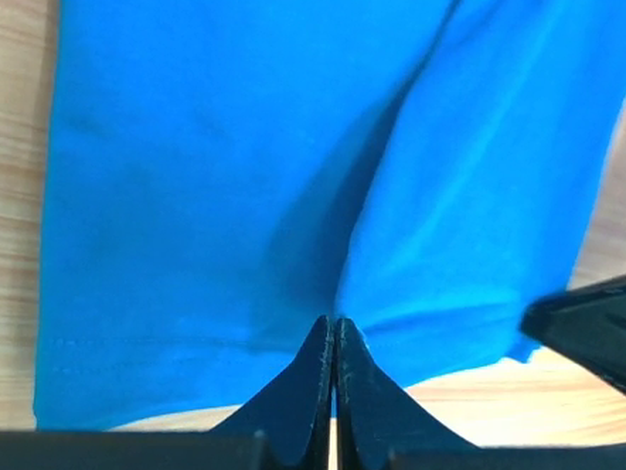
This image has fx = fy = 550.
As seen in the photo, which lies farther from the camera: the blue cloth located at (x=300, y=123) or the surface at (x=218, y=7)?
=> The blue cloth located at (x=300, y=123) is deeper.
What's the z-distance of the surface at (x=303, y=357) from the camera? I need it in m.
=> Roughly 0.110 metres.
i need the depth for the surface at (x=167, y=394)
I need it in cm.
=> Looks like 16.1 centimetres.
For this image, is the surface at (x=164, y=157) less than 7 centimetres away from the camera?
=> no
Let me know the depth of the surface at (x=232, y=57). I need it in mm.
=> The surface at (x=232, y=57) sits about 141 millimetres away.
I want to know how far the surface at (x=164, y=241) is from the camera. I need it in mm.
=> I'd estimate 148 millimetres.
